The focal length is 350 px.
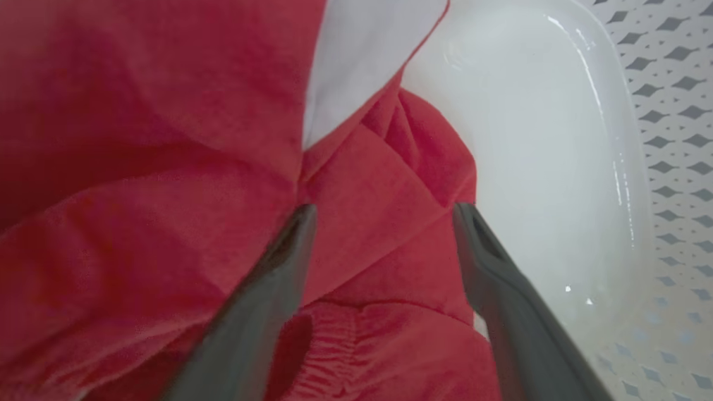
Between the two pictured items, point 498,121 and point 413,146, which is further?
point 498,121

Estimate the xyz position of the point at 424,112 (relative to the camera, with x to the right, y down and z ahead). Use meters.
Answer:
(0.026, -0.034, 0.131)

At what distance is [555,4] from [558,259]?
0.126 m

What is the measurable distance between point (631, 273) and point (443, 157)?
12.0 centimetres

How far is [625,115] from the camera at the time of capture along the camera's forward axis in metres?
0.145

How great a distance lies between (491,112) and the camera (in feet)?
0.518

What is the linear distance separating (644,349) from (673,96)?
11.1 cm

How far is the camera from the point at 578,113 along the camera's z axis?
15.7cm

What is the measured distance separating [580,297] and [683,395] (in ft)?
0.191

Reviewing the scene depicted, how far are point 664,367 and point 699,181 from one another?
81 mm

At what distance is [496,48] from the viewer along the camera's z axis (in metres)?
0.150

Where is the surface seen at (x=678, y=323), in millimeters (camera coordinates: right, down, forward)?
(142, 55, 135)

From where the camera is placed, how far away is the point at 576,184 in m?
0.170

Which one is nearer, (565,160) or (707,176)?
(707,176)

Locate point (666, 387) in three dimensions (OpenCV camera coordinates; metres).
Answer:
(0.128, 0.078, 0.126)

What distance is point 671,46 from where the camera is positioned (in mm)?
118

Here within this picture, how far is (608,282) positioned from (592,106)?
3.56 inches

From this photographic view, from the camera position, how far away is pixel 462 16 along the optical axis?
14.5 centimetres

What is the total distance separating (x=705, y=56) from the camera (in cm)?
11.0

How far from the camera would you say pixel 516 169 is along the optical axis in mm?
166
